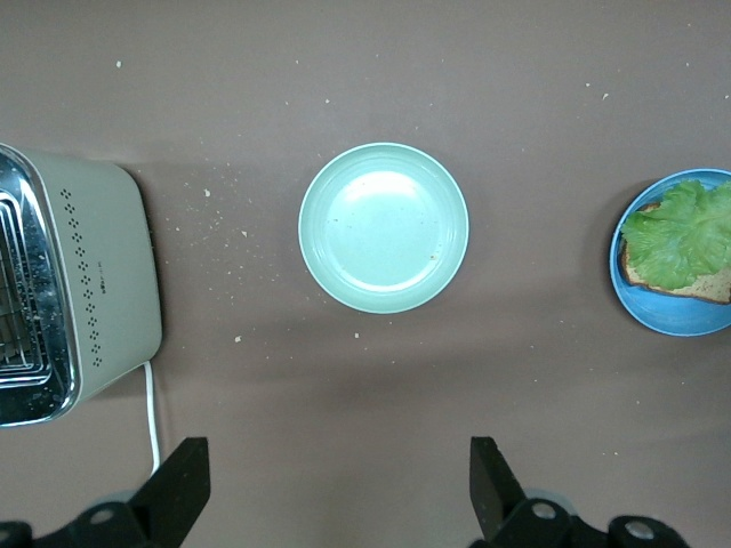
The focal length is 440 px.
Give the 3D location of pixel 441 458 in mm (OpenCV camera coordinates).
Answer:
(95, 235, 579)

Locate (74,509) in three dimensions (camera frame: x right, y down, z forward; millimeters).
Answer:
(-400, 314, 597)

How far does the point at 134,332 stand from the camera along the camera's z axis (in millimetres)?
474

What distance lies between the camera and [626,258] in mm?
515

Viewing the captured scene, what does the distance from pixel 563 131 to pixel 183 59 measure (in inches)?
17.70

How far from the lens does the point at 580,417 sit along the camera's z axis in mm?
567

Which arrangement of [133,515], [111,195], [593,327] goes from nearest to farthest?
[133,515]
[111,195]
[593,327]

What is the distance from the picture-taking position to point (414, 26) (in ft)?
1.636

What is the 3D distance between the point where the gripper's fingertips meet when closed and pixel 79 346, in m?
0.329

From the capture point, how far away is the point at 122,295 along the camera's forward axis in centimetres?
45.6

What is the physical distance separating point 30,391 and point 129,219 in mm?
195

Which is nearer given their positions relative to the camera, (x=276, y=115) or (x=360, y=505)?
(x=276, y=115)

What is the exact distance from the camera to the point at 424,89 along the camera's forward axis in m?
0.509

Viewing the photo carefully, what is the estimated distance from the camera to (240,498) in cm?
59.2

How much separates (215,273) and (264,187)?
0.122m

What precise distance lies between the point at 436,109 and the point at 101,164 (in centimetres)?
37.7

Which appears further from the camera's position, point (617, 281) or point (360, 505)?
point (360, 505)

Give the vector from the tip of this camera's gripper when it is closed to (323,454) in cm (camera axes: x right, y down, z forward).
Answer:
(-4.9, 16.9, 41.6)

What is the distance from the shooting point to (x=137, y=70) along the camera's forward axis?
0.510m

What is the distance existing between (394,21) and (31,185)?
0.399m

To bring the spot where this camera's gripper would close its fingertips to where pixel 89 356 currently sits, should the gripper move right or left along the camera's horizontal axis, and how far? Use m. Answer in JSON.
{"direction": "left", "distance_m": 0.243}

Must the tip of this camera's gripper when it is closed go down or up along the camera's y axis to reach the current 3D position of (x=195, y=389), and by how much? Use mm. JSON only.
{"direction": "down", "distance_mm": 81}

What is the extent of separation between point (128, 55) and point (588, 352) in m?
0.658

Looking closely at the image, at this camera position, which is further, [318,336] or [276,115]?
[318,336]

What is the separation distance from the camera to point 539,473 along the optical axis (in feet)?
1.902

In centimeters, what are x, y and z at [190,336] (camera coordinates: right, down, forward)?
(-22.6, 7.2, 55.8)

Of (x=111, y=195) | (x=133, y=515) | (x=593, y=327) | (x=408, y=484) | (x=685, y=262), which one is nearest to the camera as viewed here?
(x=133, y=515)
